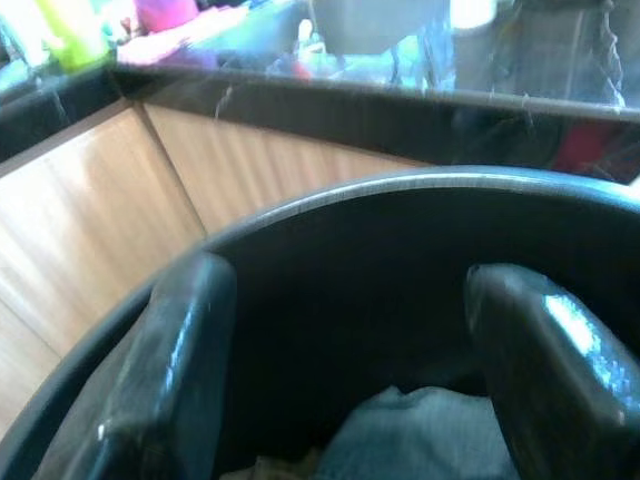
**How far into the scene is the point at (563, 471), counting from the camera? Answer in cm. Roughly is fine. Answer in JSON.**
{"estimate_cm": 6}

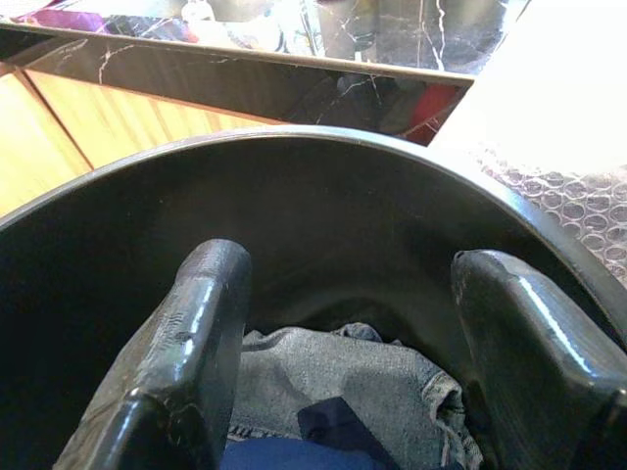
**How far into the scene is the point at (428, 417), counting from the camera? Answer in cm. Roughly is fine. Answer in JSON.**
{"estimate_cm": 24}

